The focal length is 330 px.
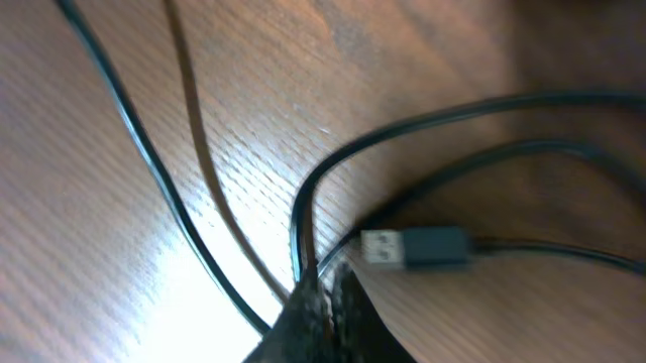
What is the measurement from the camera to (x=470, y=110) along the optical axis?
109 mm

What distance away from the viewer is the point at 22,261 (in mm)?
141

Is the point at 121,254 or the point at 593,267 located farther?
the point at 121,254

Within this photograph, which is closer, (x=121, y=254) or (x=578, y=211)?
(x=578, y=211)

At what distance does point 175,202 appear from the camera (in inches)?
4.99

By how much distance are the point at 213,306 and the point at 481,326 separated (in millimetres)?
102

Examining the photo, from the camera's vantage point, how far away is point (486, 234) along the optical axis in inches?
4.45

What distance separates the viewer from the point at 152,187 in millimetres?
128

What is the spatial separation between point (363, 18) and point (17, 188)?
0.512 ft

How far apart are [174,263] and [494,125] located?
129 mm

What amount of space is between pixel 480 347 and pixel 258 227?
93mm

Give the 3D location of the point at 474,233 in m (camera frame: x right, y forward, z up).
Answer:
(0.054, 0.113, -0.019)

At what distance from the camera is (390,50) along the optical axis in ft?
0.36

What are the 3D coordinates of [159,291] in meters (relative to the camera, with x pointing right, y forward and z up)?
(-0.066, 0.134, -0.046)

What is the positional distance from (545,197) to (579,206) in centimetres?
1.1

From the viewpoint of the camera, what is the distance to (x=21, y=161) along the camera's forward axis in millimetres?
135

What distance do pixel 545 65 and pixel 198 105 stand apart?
0.391ft

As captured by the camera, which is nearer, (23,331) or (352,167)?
(352,167)

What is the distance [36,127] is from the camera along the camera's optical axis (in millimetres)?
132

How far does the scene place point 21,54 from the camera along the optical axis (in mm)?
129

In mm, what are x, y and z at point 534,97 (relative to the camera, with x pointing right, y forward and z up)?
(69, 105, 27)
